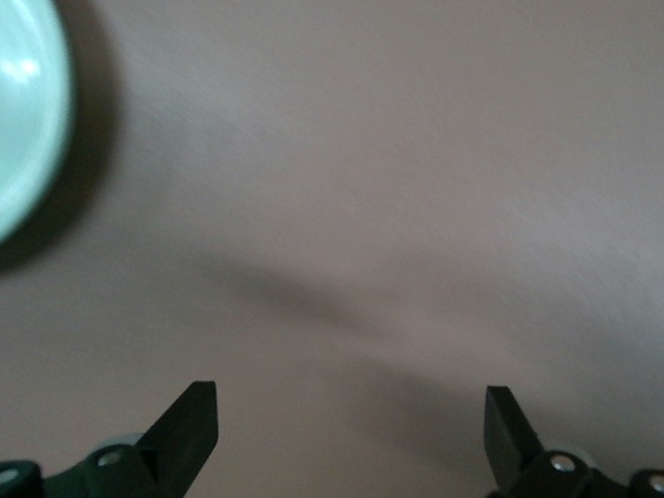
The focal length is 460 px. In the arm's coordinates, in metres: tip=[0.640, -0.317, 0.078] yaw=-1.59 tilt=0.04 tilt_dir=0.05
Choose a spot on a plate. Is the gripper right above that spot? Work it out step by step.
Plate: pixel (35, 57)
Spot straight below the gripper: (362, 345)
Error right in the picture ≈ -0.161 m
Error up in the picture ≈ 0.152 m
Picture right, in the arm's axes = (cos(yaw), sin(yaw)) = (cos(-1.59), sin(-1.59)) = (-0.019, -1.000)
Picture up, in the arm's axes = (-sin(yaw), cos(yaw)) = (1.000, -0.019)
Move = error right · picture right + error up · picture up = -0.161 · (-0.019, -1.000) + 0.152 · (1.000, -0.019) = (0.155, 0.158) m
Target = tip + move = (0.640, -0.317) + (0.155, 0.158) = (0.795, -0.159) m
Length of the move = √(0.155² + 0.158²) = 0.221 m
Lined up (within 0.02 m)? 0.221 ≥ 0.02, so no
